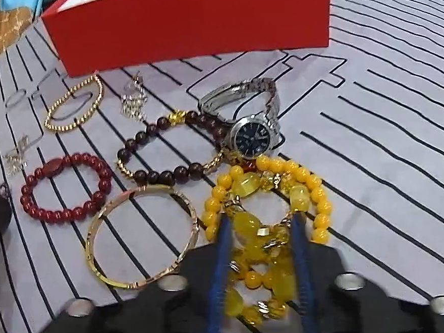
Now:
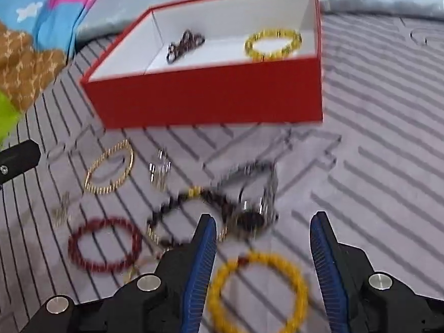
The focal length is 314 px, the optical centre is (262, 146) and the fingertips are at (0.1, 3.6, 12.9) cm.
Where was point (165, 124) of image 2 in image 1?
[143, 61]
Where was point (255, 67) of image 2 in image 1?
out of view
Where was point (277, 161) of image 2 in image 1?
[277, 80]
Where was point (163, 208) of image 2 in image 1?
[137, 138]
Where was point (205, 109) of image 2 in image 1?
[189, 36]
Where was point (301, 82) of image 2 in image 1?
out of view
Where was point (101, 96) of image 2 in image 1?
[70, 27]
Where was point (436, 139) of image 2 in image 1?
out of view
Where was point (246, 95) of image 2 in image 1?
[239, 11]
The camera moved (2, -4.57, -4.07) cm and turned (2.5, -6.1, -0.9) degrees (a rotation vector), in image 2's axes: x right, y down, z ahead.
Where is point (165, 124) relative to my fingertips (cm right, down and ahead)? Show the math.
In image 1: (143, 61)
Lens distortion: too large to triangulate
Estimated depth ~ 29.2 cm
Right of the camera ~ -9.3 cm
Down from the camera ~ -2.2 cm
Offset = (right, down, depth) - fingertips = (-9.3, -2.2, 29.2) - (0.1, 3.6, 12.9) = (-9.4, -5.8, 16.3) cm
Would closing now pinch that exact spot? no
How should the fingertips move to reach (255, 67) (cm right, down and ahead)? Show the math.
In image 1: out of view, so can't triangulate
Estimated depth ~ 23.1 cm
Right of the camera ~ -0.5 cm
Down from the camera ~ -6.0 cm
Offset = (right, down, depth) - fingertips = (-0.5, -6.0, 23.1) - (0.1, 3.6, 12.9) = (-0.6, -9.6, 10.2) cm
Would closing now pinch that exact spot? no
